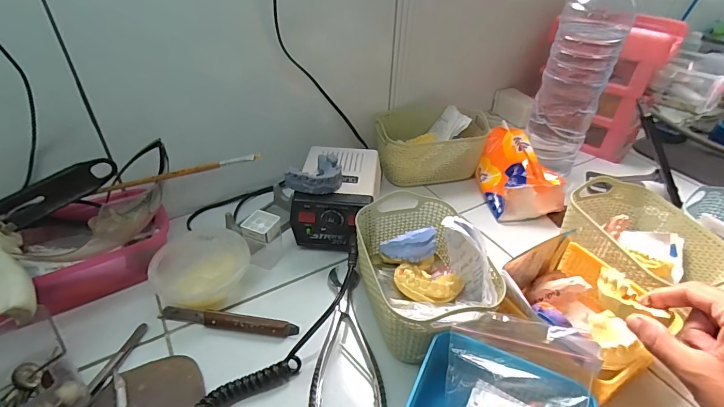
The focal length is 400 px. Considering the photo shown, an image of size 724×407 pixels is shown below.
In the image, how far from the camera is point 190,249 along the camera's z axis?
0.465 m

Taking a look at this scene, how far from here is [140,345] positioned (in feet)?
1.303

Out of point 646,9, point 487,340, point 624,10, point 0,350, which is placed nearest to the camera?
point 487,340

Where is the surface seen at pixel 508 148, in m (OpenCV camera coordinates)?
(0.224, -0.084, 0.608)

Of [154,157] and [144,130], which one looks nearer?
[154,157]

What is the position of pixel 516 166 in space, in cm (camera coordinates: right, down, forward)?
(22.2, -5.3, 57.0)

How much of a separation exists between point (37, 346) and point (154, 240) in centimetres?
14.5

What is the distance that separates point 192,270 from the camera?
0.455 meters

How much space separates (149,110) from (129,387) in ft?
1.106

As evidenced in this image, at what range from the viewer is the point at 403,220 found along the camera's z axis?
48.3 centimetres

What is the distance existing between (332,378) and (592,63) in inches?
20.01

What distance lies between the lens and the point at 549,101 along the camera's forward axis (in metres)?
0.574

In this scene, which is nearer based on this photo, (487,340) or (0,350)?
(487,340)

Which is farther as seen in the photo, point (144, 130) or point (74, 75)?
point (144, 130)

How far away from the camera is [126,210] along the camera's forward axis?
466 mm

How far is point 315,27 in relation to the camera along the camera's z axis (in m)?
0.911

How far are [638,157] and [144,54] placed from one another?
815 millimetres

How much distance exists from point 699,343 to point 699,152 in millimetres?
614

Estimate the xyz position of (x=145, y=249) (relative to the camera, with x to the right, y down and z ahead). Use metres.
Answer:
(-0.247, 0.052, 0.452)

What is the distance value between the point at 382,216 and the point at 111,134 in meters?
0.334

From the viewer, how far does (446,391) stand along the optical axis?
0.335 meters

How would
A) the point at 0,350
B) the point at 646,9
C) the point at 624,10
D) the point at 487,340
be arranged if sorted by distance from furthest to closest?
the point at 646,9 → the point at 624,10 → the point at 0,350 → the point at 487,340

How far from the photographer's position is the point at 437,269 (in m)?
0.467
